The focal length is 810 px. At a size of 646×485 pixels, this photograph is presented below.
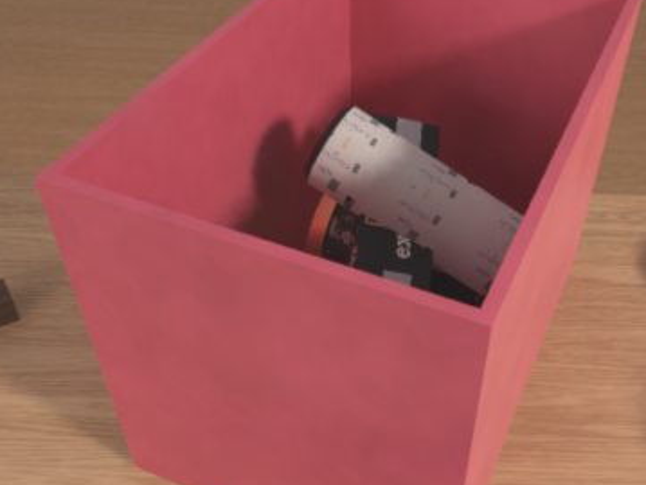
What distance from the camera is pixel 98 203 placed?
0.345 meters

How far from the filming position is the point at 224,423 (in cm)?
41.8

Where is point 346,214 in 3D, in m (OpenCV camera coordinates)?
(0.016, -0.018, 0.541)

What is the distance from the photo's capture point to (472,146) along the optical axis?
0.603 metres

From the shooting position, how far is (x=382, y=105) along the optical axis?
0.619m

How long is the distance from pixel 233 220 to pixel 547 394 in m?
0.236

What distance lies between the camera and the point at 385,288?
0.301 metres

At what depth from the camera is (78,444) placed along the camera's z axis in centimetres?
51.6

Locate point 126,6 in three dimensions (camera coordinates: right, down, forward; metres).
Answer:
(-0.637, -0.776, 2.801)

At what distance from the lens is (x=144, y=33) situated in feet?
8.749

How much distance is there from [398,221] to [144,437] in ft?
0.618

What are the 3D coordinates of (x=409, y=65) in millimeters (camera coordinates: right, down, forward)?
(62, -127, 586)

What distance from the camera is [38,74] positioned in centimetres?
249.0

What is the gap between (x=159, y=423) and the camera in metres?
0.450
